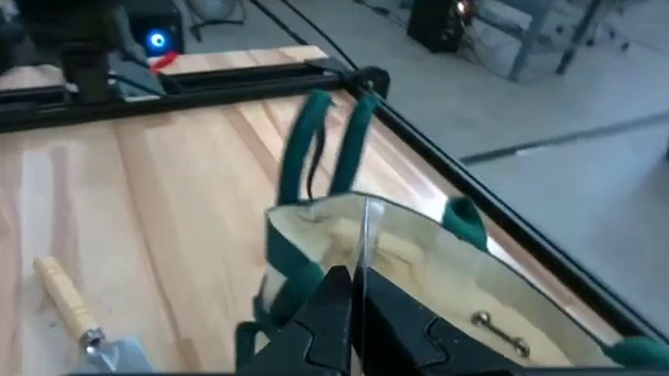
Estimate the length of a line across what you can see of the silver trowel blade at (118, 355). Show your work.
Real span: about 4.2 cm
Endpoints: (84, 355), (146, 355)
Span in the image = 146 - 84 = 62 px
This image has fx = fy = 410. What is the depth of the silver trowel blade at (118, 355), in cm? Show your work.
Depth = focal length * real span / span in the image = 410 * 4.2 / 62 = 27.8 cm
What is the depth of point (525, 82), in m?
3.00
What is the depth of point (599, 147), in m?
2.39
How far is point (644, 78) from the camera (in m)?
3.29
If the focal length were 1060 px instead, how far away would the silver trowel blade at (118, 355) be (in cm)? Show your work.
Depth = focal length * real span / span in the image = 1060 * 4.2 / 62 = 71.8 cm
